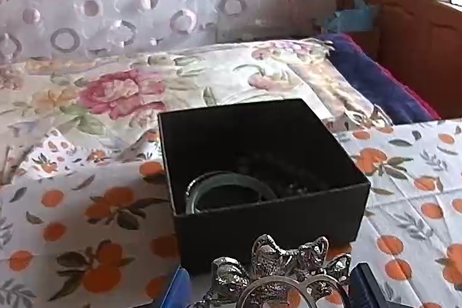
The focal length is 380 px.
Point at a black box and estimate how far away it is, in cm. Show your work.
Position in the image: (203, 139)
Endpoints: (170, 194), (354, 164)
Span in pixels = sqrt((354 - 170)^2 + (194 - 164)^2) = 186 px
True span ≈ 14.1 cm
Depth = focal length * true span / span in pixels = 380 * 14.1 / 186 = 28.8 cm
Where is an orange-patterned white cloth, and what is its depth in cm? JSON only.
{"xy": [27, 269], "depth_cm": 23.4}
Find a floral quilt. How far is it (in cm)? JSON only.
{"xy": [103, 105], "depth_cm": 99.0}
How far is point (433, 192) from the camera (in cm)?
33.1
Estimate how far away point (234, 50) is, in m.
1.306
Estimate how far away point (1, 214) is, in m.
0.274
